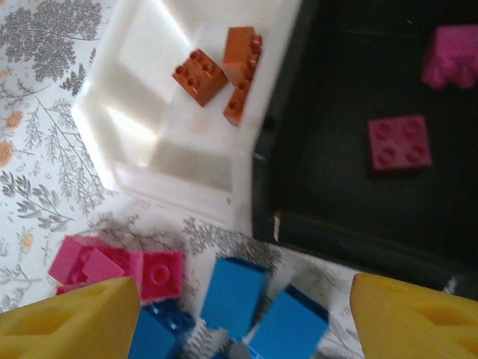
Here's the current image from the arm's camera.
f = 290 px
Which side of the orange bricks is the black tray at (272,188) on in the image, left or right?
right

With respect to the picture, does the orange bricks head down or up to reach the black tray at (272,188)?
down

To reach where the black tray at (272,188) sits, must the orange bricks move closer to the camera or farther from the camera?
closer

Is one of the orange bricks too wide relative to a 7cm gripper opening? Write 1 for yes and 0 for no.
0

